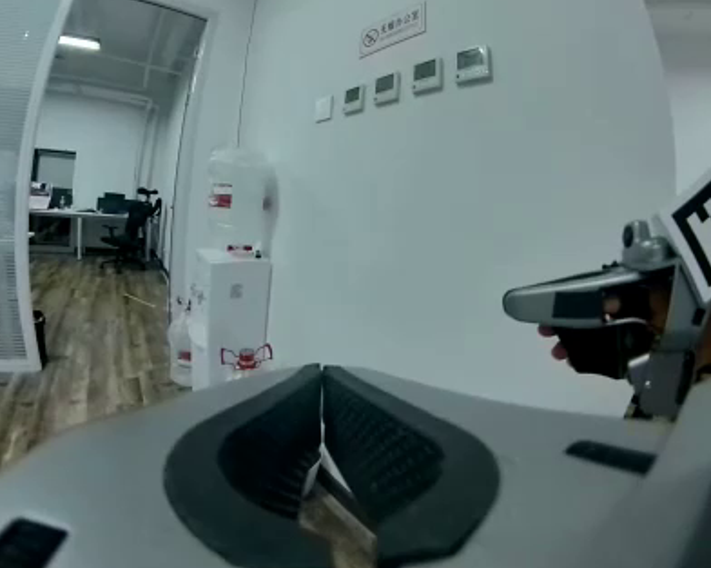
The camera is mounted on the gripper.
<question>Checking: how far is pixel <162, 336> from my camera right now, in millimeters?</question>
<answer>1884 millimeters</answer>
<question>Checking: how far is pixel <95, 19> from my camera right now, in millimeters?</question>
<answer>1082 millimeters</answer>
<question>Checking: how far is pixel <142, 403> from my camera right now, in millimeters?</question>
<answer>1199 millimeters</answer>
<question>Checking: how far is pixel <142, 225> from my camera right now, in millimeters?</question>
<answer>3317 millimeters</answer>
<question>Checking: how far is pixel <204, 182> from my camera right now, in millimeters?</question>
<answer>1421 millimeters</answer>
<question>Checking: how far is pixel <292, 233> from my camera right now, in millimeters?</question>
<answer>1072 millimeters</answer>
